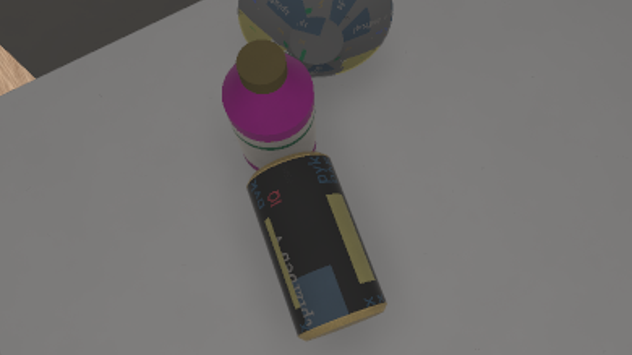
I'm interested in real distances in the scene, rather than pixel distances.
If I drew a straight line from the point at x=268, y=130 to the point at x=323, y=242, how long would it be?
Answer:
82mm.
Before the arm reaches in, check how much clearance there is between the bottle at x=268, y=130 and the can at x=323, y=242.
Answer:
5mm.
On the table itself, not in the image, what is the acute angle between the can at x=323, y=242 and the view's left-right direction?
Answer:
70 degrees.
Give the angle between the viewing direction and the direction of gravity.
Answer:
17 degrees.
